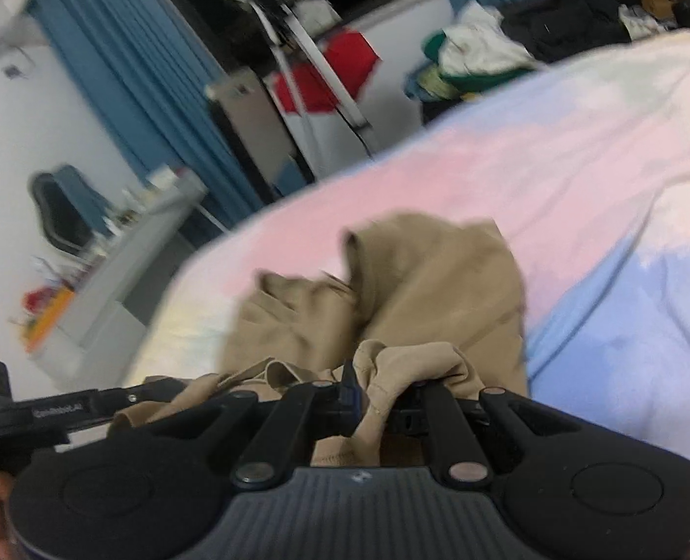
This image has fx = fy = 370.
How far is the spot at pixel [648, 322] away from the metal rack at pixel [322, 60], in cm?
112.2

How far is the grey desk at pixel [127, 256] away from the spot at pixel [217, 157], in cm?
112.4

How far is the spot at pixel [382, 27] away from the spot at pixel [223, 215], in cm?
163.6

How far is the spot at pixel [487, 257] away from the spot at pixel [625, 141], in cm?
21.4

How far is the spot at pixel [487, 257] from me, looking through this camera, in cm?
22.3

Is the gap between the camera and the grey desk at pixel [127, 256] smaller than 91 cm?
Nope

